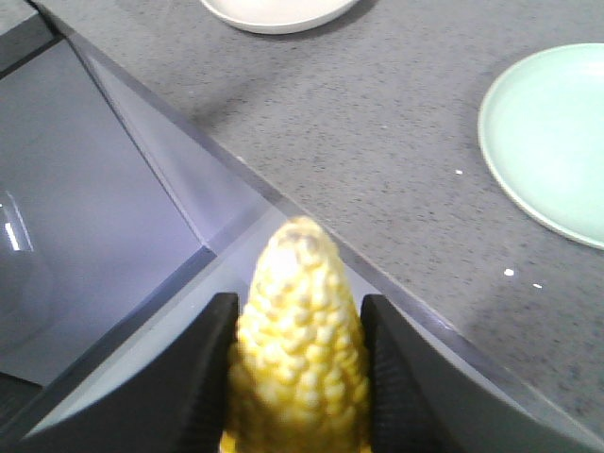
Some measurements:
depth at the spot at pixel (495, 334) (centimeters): 30.9
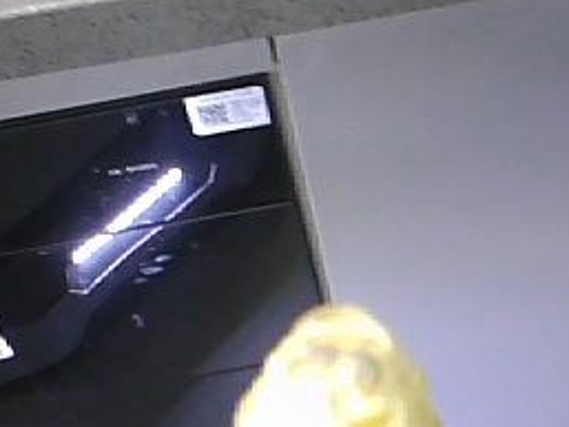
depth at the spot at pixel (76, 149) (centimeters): 58.9
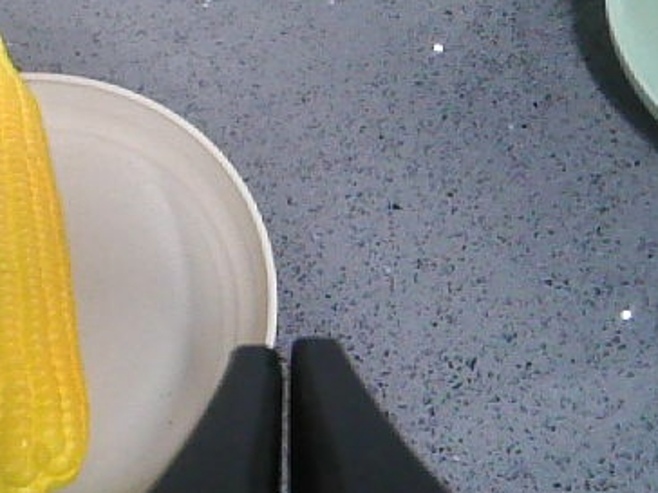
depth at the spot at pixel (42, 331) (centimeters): 28.3
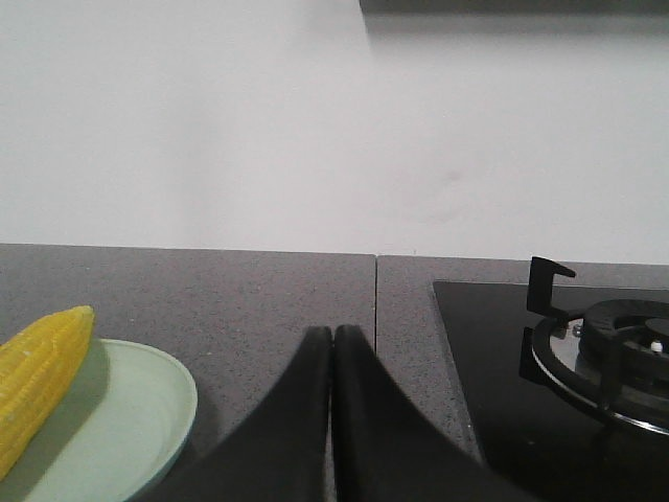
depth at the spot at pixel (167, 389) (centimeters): 32.7
